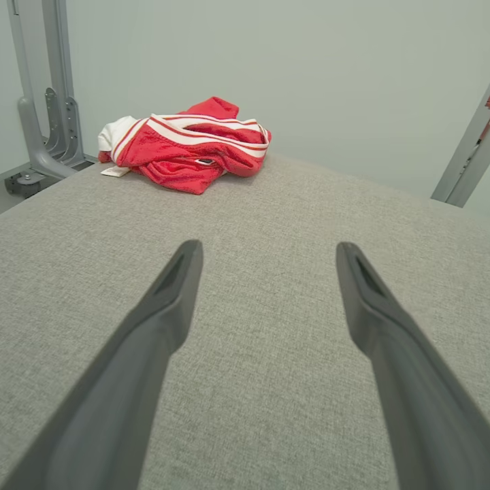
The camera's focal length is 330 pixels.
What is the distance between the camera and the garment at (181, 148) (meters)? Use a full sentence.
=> From the lens, the garment at (181, 148) is about 0.368 meters away.
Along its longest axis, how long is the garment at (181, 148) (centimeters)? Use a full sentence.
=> The overall length of the garment at (181, 148) works out to 19.2 centimeters.
